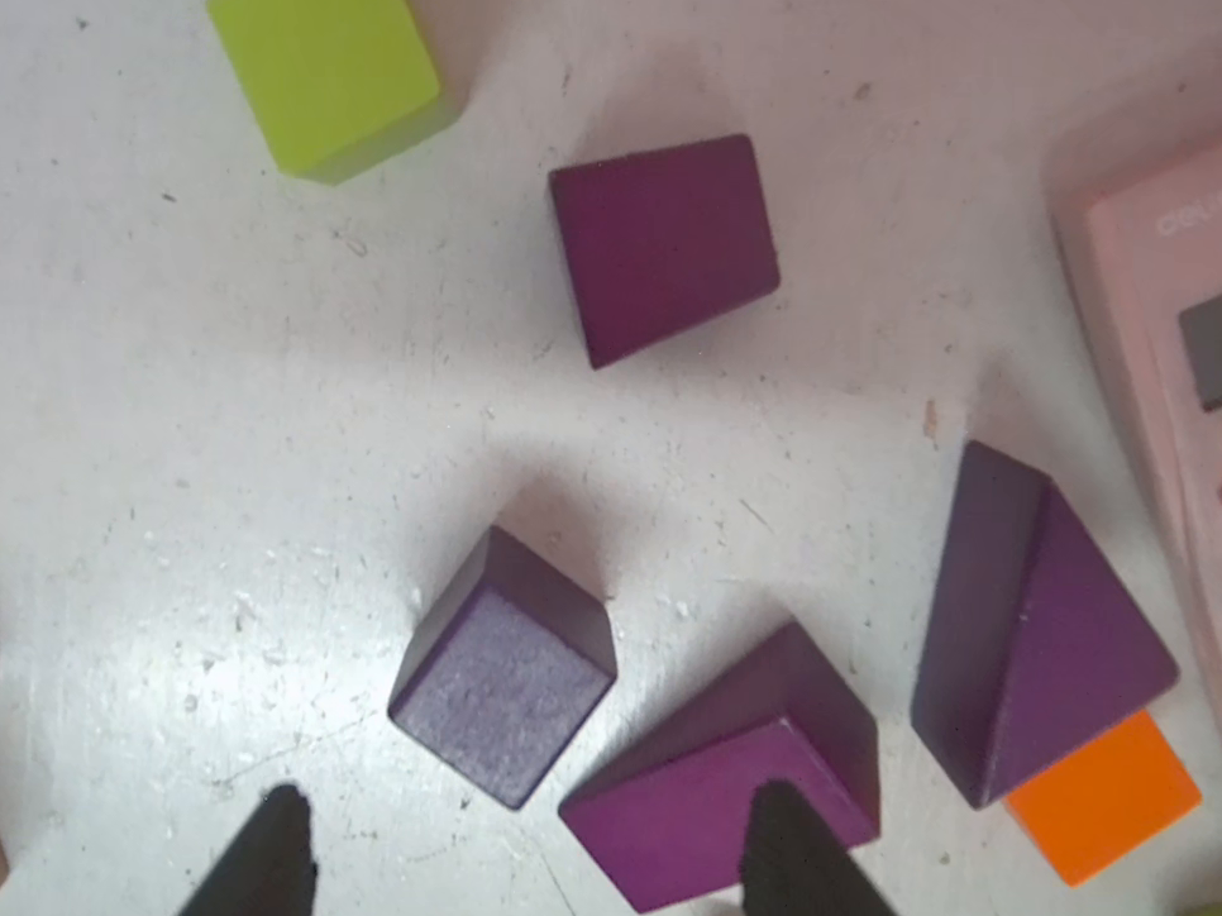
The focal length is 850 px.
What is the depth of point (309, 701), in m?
0.18
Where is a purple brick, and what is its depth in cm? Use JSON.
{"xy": [663, 215], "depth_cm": 14.2}
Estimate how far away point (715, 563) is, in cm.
17.7
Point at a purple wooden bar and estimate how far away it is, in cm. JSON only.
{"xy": [1043, 653], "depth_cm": 14.7}
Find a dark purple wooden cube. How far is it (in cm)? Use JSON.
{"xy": [511, 658], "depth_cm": 15.0}
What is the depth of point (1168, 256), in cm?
14.9
